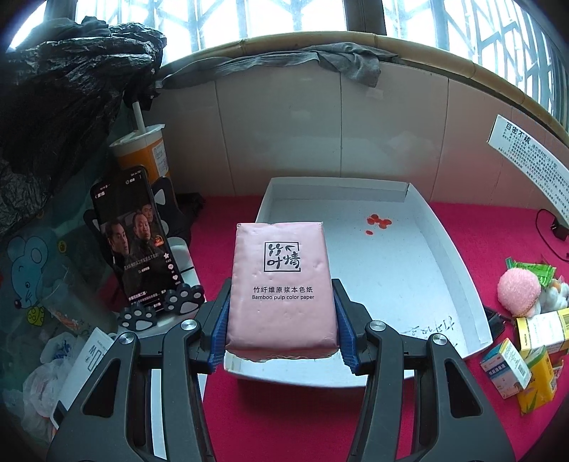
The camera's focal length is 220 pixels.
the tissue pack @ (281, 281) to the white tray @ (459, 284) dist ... 9.2 inches
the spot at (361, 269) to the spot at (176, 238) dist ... 9.1 inches
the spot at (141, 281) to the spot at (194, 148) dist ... 10.4 inches
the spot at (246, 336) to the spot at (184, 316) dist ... 6.3 inches
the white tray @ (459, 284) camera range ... 7.5 inches
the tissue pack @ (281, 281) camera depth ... 3.9 inches
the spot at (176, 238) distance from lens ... 9.9 inches
